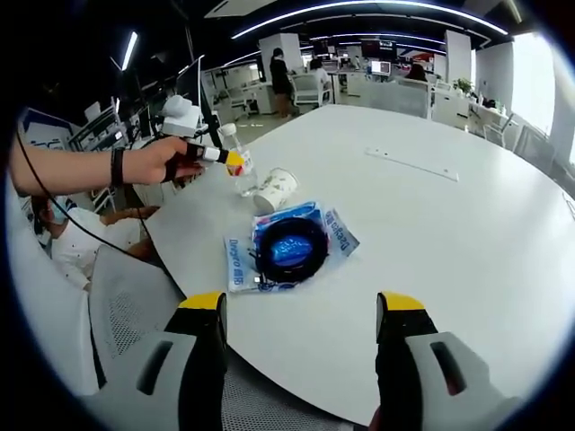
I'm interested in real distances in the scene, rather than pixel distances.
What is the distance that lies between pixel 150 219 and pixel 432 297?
2.274 feet

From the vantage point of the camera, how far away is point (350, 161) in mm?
499

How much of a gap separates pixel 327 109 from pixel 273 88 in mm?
2848

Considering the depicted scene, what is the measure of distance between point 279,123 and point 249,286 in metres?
3.434

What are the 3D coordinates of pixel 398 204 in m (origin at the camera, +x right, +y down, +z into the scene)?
(0.212, -0.011, 0.353)

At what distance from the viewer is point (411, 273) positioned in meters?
0.241

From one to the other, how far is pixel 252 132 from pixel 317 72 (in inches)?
60.73

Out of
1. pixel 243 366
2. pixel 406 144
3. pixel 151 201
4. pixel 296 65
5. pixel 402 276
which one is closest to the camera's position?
pixel 243 366

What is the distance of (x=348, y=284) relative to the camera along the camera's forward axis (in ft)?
0.828

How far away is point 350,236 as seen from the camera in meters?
0.282

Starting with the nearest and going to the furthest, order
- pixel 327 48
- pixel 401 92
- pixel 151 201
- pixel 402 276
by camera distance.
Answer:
1. pixel 402 276
2. pixel 401 92
3. pixel 151 201
4. pixel 327 48

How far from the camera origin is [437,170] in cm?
42.0

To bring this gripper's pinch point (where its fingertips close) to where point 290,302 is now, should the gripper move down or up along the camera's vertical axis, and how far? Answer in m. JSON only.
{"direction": "down", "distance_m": 0.075}

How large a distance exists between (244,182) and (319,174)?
18.5 centimetres

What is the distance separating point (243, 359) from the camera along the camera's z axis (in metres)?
0.185

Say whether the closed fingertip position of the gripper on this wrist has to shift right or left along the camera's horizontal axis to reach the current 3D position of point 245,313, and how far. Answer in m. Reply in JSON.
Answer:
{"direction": "left", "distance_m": 0.084}

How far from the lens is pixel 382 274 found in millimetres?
253

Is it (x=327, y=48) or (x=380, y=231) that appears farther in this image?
(x=327, y=48)

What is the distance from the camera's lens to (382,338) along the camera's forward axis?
73 millimetres

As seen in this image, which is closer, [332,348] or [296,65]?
[332,348]

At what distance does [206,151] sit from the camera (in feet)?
0.972

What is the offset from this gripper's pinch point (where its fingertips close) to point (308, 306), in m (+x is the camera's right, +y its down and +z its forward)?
(0.006, 0.079, 0.109)

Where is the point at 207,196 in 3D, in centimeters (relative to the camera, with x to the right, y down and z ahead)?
(-24.1, -3.7, 47.9)

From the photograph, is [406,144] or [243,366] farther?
[406,144]

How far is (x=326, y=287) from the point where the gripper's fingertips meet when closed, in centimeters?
14.3

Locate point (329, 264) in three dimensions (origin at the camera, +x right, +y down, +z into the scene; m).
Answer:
(0.051, 0.085, 0.282)

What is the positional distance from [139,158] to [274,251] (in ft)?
0.891
